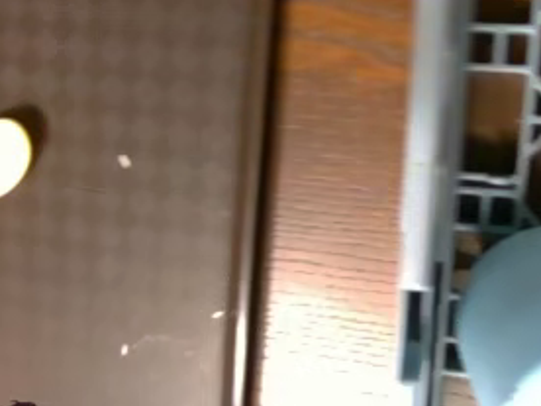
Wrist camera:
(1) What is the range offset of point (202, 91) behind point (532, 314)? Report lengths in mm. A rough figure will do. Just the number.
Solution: 126
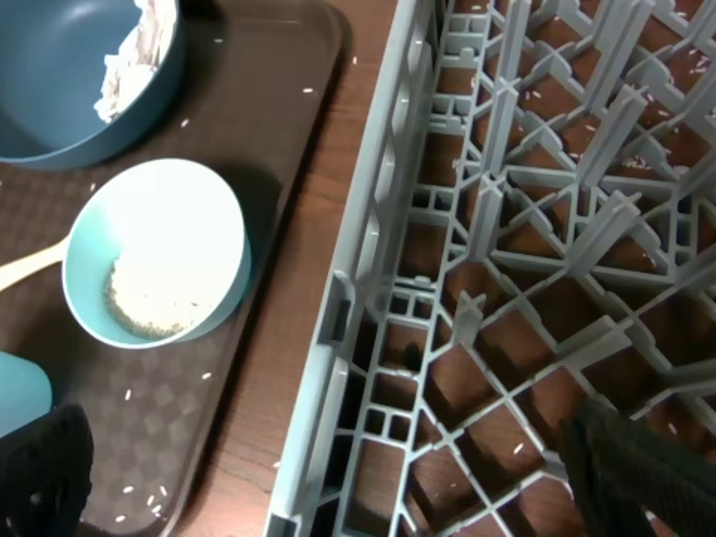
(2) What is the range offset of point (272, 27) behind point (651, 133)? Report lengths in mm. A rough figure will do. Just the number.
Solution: 96
